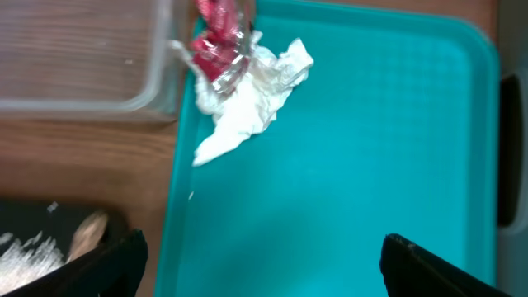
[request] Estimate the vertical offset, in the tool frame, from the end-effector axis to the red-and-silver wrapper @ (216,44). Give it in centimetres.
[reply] The TCP, moving up or down in the gripper frame to center on the red-and-silver wrapper @ (216,44), needs to go 5.2 centimeters up.
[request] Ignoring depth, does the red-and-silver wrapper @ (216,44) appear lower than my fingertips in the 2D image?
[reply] No.
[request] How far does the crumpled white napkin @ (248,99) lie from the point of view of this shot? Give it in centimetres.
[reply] About 24.2 centimeters from the camera.
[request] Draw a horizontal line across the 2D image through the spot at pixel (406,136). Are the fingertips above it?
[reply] No.
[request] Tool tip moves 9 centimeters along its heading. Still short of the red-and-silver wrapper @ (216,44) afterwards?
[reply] yes
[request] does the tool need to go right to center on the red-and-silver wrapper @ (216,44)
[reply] no
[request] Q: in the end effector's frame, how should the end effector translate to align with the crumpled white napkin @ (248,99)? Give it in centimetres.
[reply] The offset is 1.4 centimeters to the left and 0.6 centimeters up.
